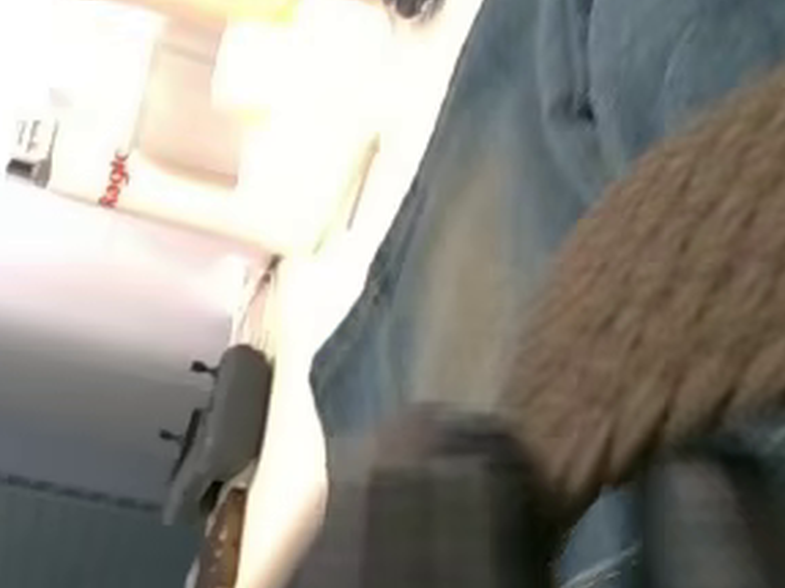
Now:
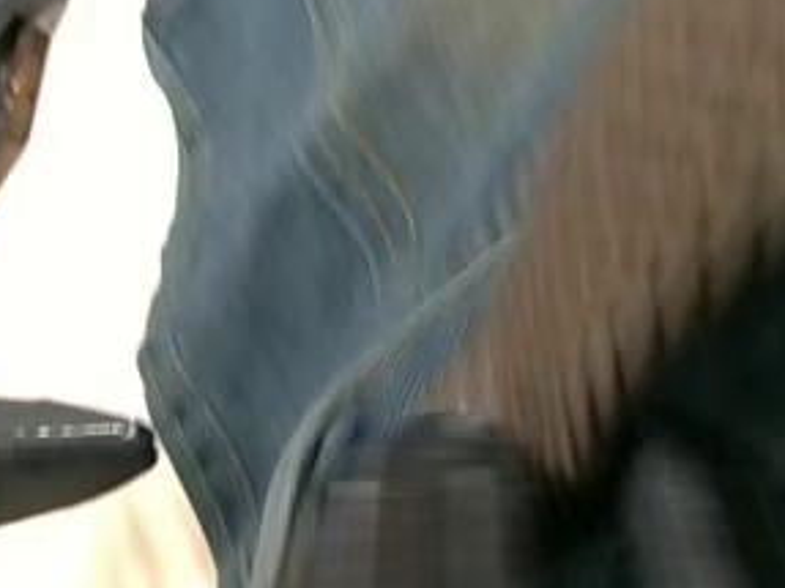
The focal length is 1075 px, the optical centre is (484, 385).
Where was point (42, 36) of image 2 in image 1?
[240, 491]
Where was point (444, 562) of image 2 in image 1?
on the gripper
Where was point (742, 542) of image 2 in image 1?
on the gripper
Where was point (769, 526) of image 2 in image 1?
on the gripper
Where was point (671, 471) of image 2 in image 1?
on the gripper
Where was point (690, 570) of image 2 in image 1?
on the gripper
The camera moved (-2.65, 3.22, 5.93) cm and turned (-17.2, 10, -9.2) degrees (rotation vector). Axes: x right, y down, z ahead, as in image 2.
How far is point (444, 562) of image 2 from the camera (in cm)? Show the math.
Same point in image 1: it moves with the camera, so can't triangulate
Depth by eye ≈ 6.8 cm
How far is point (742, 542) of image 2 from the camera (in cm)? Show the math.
Same point in image 1: it moves with the camera, so can't triangulate
Depth by eye ≈ 7.0 cm
